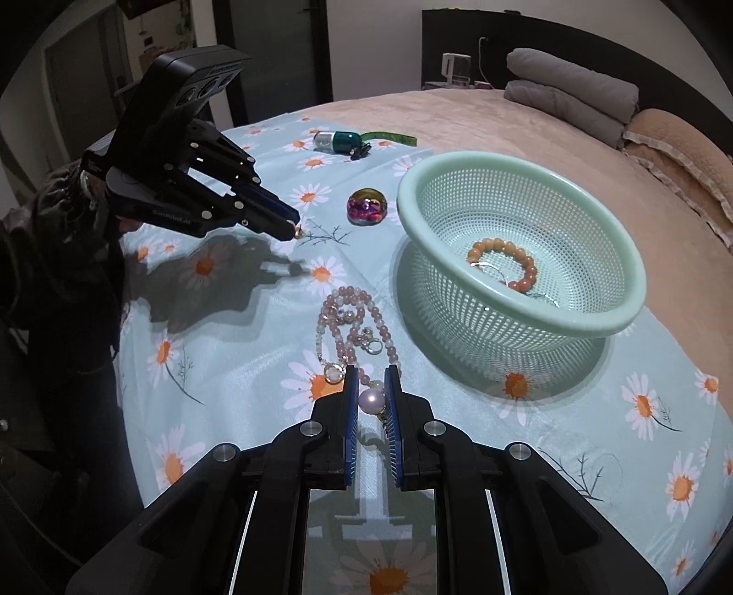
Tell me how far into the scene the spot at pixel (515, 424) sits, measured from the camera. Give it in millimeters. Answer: I'd say 154 mm.
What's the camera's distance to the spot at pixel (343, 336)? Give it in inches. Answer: Close to 8.0 in.
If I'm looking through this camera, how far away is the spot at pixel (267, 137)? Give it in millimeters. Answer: Maybe 504 mm.
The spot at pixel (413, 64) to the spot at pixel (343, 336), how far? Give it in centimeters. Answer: I get 234.7 cm.
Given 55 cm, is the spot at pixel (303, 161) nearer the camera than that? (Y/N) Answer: Y
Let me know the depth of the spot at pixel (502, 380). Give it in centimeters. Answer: Its depth is about 17.5 cm.
